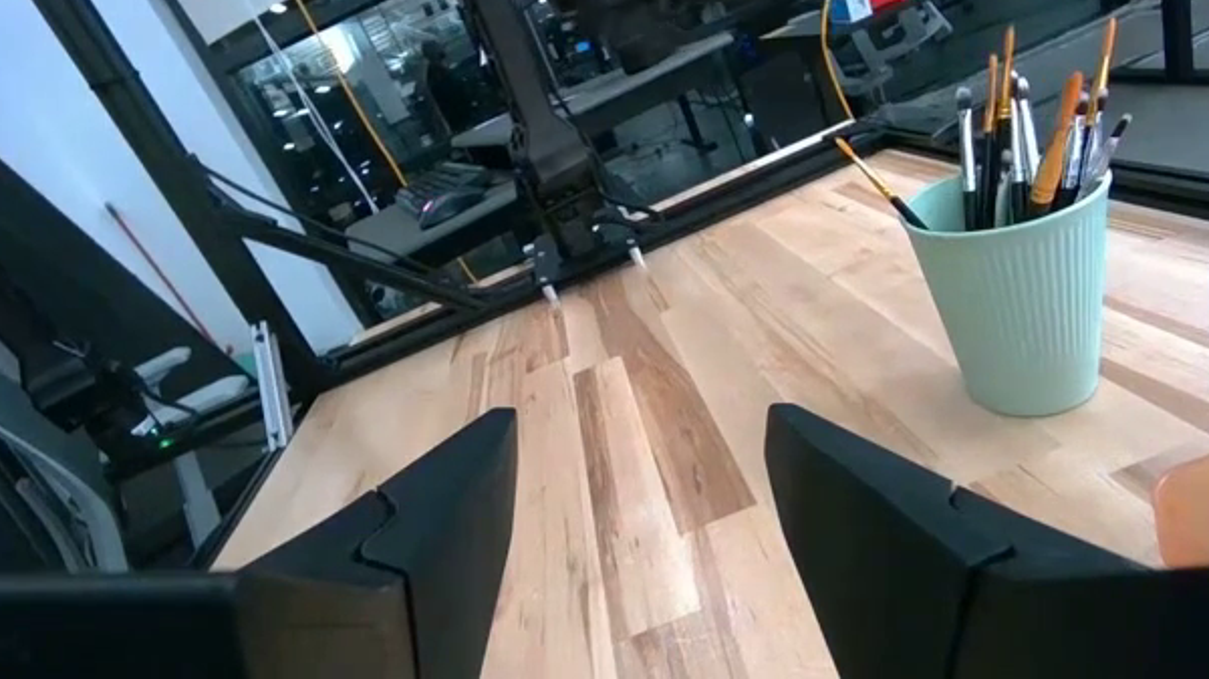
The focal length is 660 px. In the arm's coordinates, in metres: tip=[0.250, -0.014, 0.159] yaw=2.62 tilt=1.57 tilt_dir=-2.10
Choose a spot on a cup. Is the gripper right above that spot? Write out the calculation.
Cup: at (1032, 287)
Going straight down, the gripper lands: below the image
Error right in the image ≈ 0.148 m
Error up in the image ≈ 0.167 m
Image right, in the arm's axes = (cos(yaw), sin(yaw)) = (cos(2.62), sin(2.62)) = (-0.867, 0.498)
Image up, in the arm's axes = (-sin(yaw), cos(yaw)) = (-0.498, -0.867)
Move = error right × image right + error up × image up = 0.148 × (-0.867, 0.498) + 0.167 × (-0.498, -0.867) = (-0.211, -0.071) m
New position = tip + move = (0.250, -0.014) + (-0.211, -0.071) = (0.039, -0.085) m
Distance to move = √((-0.211)² + (-0.071)²) = 0.223 m
Lined up (within 0.02 m)? 0.223 ≥ 0.02, so no
